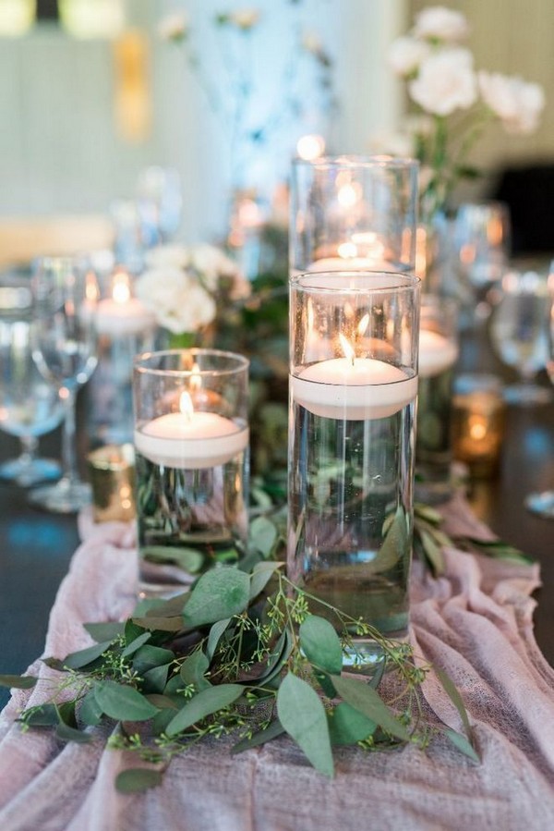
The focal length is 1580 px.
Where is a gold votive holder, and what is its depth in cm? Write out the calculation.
Pixel: (478, 423)
Edge pixels: (476, 374), (480, 478)
Size in the image = √((480 - 476)² + (478 - 374)²) = 104 px
Actual size ≈ 9.2 cm
Distance from the camera = focal length · actual size / size in the image = 1580 · 9.2 / 104 = 139.8 cm
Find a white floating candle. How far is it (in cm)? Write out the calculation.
Pixel: (354, 388)
Edge pixels: (292, 388), (416, 389)
Size in the image = √((416 - 292)² + (389 - 388)²) = 124 px
Actual size ≈ 7.6 cm
Distance from the camera = focal length · actual size / size in the image = 1580 · 7.6 / 124 = 96.8 cm
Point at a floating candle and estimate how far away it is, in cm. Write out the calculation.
Pixel: (190, 438)
Edge pixels: (135, 438), (247, 438)
Size in the image = 247 - 135 = 112 px
Actual size ≈ 7.7 cm
Distance from the camera = focal length · actual size / size in the image = 1580 · 7.7 / 112 = 108.6 cm
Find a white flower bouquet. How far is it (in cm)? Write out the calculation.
Pixel: (189, 288)
Edge pixels: (142, 301), (241, 273)
Size in the image = √((241 - 142)² + (301 - 273)²) = 103 px
Actual size ≈ 8.4 cm
Distance from the camera = focal length · actual size / size in the image = 1580 · 8.4 / 103 = 128.9 cm
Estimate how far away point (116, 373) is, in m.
1.404
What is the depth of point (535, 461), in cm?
143.9
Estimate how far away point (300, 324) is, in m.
0.965
